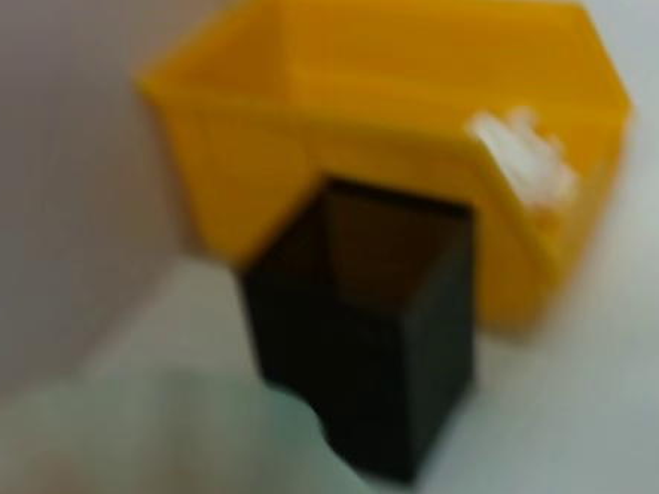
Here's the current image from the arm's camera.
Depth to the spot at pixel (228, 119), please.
Roughly 19.8 inches
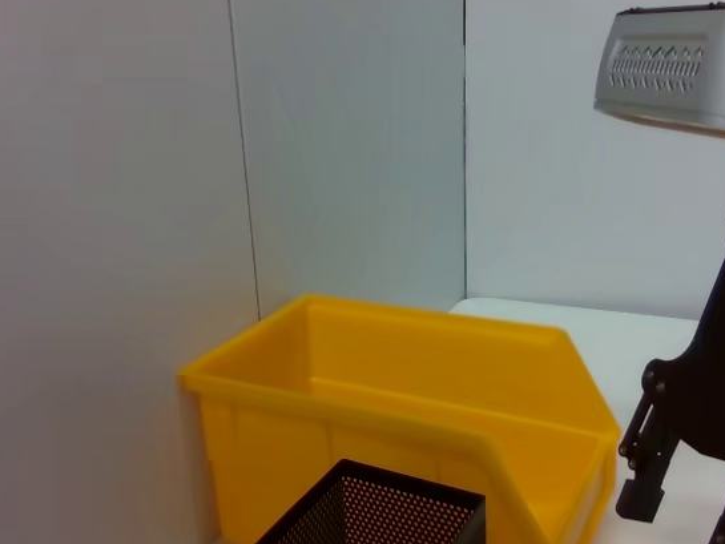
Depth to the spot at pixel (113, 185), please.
Roughly 15.6 inches
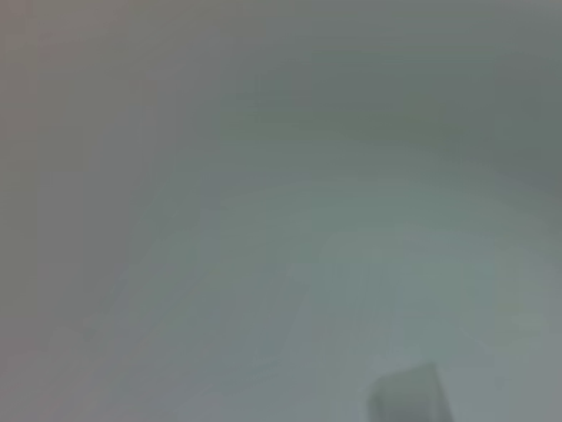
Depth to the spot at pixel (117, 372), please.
Roughly 7.9 inches
